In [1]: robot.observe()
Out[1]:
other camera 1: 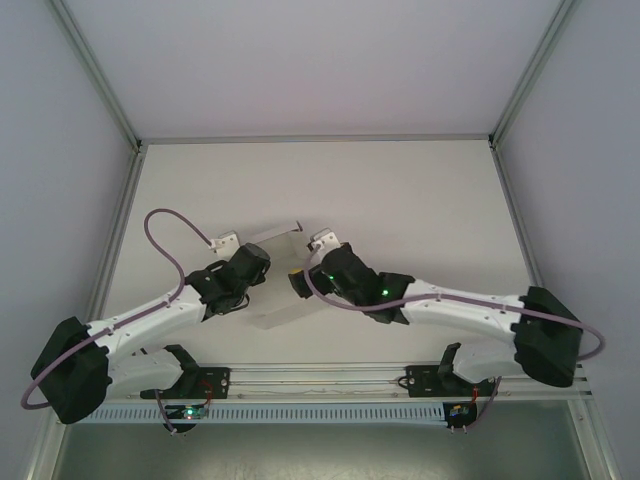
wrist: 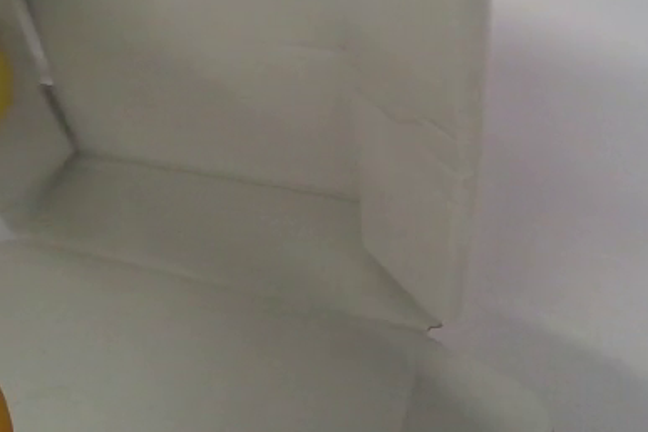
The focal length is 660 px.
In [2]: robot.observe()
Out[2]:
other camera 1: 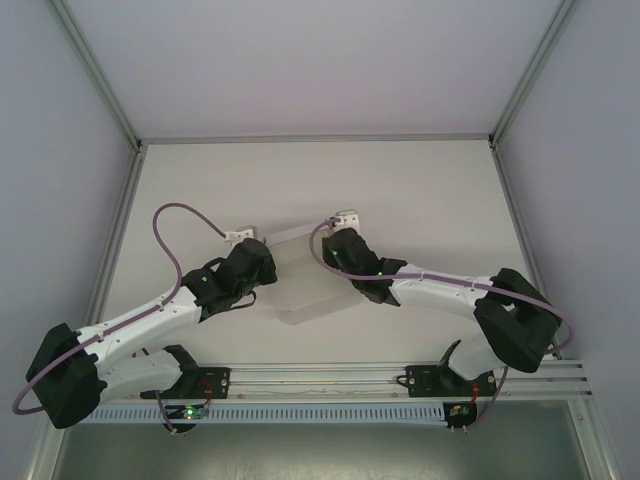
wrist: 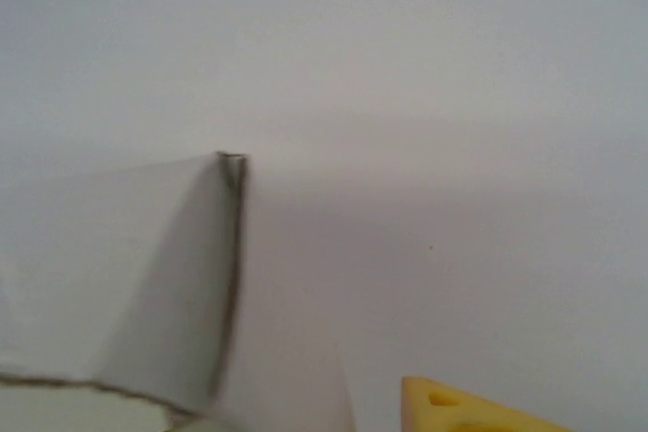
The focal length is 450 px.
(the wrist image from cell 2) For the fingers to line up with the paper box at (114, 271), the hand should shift 15 cm left.
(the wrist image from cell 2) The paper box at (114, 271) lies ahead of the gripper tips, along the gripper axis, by 15 cm.
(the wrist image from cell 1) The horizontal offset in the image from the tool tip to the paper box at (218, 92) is 4 cm left.
